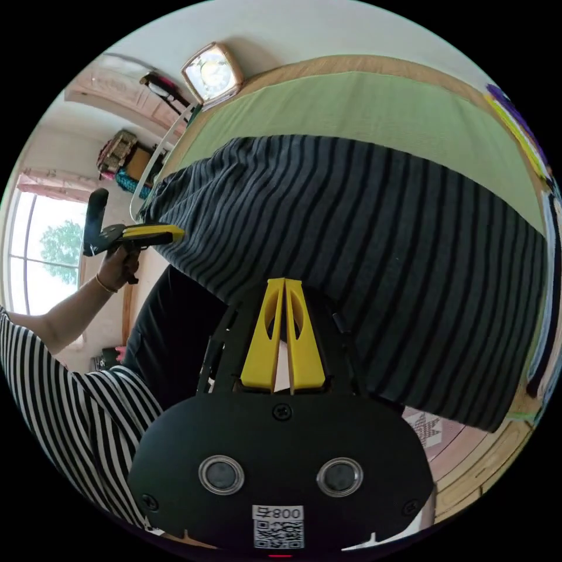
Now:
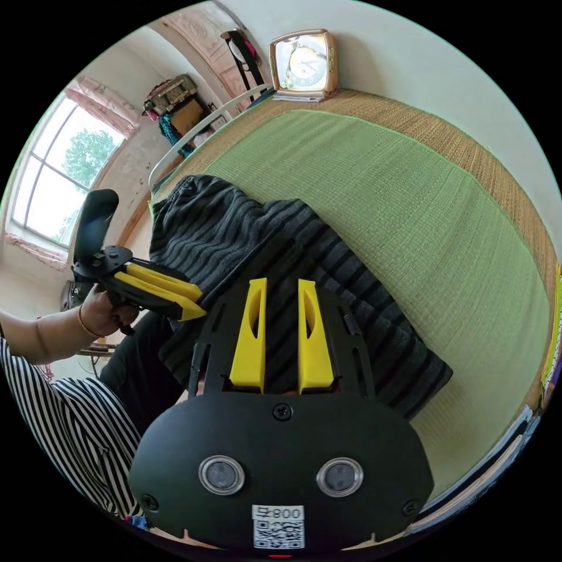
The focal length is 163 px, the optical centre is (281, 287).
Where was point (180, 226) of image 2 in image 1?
[163, 207]
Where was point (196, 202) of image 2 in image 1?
[169, 186]
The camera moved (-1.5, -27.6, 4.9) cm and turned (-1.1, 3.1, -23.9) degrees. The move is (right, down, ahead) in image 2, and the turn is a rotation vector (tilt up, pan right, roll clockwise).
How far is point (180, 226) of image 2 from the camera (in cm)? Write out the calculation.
Same point in image 1: (163, 207)
Lens distortion: too large to triangulate
Depth ≈ 36.7 cm
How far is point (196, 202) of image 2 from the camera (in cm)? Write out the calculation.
Same point in image 1: (169, 186)
Lens distortion: too large to triangulate
Depth ≈ 34.9 cm
